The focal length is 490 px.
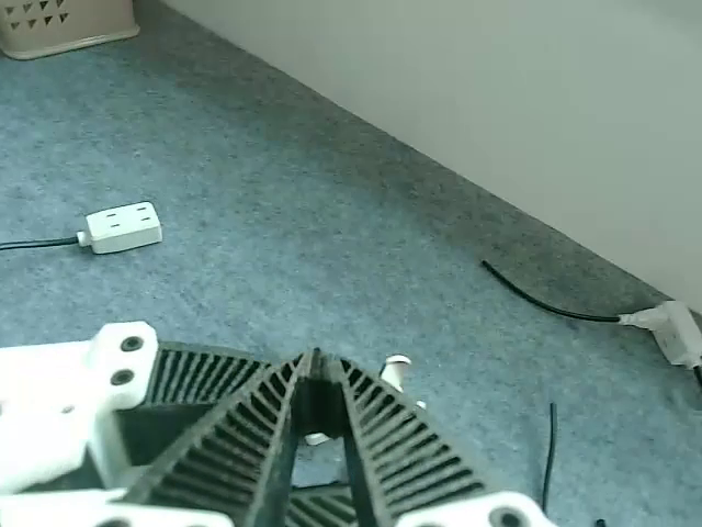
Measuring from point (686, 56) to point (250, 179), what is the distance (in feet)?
1.267

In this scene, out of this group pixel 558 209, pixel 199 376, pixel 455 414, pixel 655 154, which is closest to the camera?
pixel 199 376

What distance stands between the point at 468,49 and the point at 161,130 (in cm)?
32.3

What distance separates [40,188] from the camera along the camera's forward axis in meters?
0.449

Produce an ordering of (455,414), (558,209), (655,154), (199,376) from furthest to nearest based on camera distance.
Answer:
(558,209), (655,154), (455,414), (199,376)

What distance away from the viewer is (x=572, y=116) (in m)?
0.459

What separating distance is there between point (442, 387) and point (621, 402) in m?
0.147

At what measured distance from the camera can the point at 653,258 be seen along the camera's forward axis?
1.597 feet

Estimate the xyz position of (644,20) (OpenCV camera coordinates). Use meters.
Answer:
(0.218, -0.190, 0.386)

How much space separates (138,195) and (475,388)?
342 millimetres

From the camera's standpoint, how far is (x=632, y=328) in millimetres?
447

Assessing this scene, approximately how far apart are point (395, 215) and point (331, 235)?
0.071 meters

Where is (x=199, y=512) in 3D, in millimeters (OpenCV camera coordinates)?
(-24, 36, 72)

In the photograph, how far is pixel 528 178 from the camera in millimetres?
521

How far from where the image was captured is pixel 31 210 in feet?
1.412

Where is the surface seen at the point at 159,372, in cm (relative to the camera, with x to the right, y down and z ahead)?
(-4.9, 2.6, 12.0)

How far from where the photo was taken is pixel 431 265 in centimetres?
45.3

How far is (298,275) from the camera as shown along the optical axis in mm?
420

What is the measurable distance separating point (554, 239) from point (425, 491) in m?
0.469

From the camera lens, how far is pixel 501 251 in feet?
1.578

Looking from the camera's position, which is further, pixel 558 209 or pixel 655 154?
pixel 558 209

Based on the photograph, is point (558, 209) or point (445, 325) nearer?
point (445, 325)

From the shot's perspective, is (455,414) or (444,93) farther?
(444,93)
